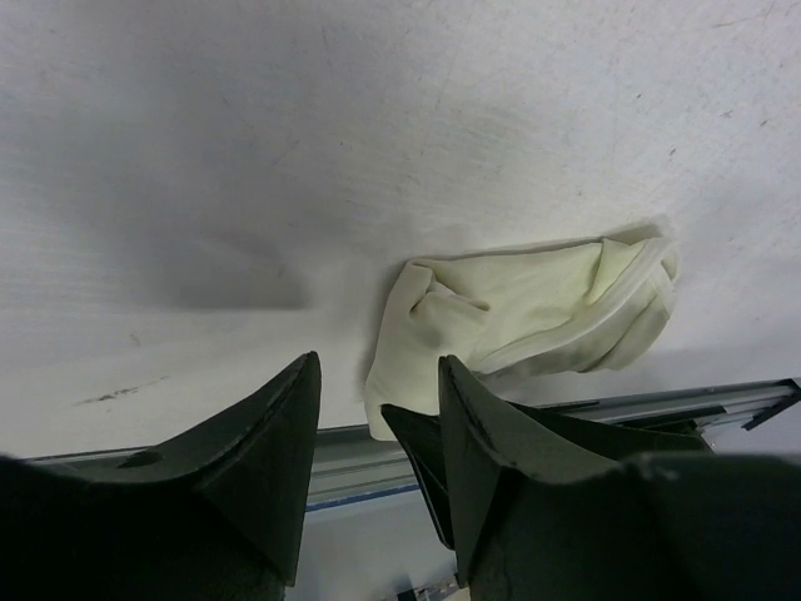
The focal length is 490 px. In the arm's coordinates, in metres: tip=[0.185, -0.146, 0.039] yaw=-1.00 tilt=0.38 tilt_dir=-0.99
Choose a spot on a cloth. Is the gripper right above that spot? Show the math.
Cloth: pixel (582, 307)
Going straight down, the gripper lands at: (351, 292)
Offset right in the picture ~ 0.095 m
Offset up in the picture ~ -0.034 m
Picture right, in the arm's axes = (cos(yaw), sin(yaw)) = (cos(-1.00), sin(-1.00)) = (0.540, -0.841)
Picture up, in the arm's axes = (-sin(yaw), cos(yaw)) = (0.841, 0.540)
Move = offset right * picture right + offset up * picture up = 0.095 * (0.540, -0.841) + (-0.034) * (0.841, 0.540) = (0.023, -0.098) m
Goal = tip + move = (0.185, -0.146) + (0.023, -0.098) = (0.208, -0.244) m
Distance to move = sqrt(0.023**2 + (-0.098)**2) = 0.101 m
Lined up (within 0.02 m)? 0.101 >= 0.02, so no
